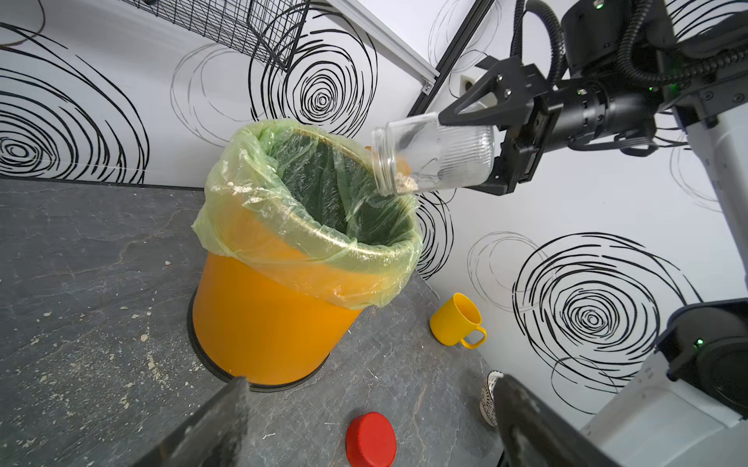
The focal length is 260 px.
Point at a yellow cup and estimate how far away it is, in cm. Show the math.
Location: (456, 320)
Endpoints: (443, 343), (477, 309)
Apparent span = √((477 - 443)² + (343 - 309)²) = 48 px
Real span ≈ 11.1 cm
Distance from the camera = focal length · real span / apparent span = 260 · 11.1 / 48 = 60.1 cm
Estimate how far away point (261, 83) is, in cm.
52.6
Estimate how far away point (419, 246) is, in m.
0.30
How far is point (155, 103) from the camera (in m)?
0.45
